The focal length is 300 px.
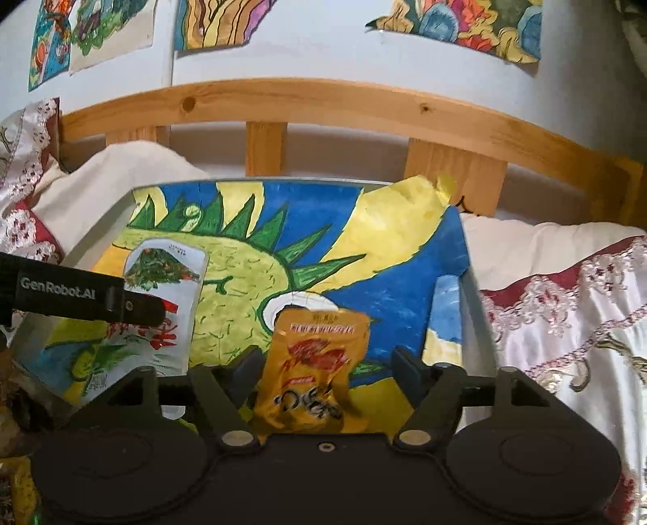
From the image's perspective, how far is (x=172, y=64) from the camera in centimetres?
33.4

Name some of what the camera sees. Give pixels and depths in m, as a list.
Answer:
- gold pack (317, 364): 0.133 m

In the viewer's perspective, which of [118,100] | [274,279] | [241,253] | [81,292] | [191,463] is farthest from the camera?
[118,100]

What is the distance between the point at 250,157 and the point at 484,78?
32.0cm

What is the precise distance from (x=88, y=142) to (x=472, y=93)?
60.1 cm

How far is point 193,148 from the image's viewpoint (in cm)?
34.8

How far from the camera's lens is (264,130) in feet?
1.040

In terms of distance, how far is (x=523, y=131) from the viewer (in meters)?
0.256

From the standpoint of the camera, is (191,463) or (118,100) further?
(118,100)

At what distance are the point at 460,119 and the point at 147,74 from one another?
1.550ft

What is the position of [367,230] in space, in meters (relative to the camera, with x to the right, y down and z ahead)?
(0.037, -0.044, 0.273)

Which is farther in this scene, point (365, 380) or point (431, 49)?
point (431, 49)

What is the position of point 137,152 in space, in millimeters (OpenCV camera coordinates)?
(-244, -163, 309)

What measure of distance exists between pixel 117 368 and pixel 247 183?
21.8 centimetres

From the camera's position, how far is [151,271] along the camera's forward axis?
215 mm

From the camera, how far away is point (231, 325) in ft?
0.671

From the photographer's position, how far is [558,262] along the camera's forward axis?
0.213 m

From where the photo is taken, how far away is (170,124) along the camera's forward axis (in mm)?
326
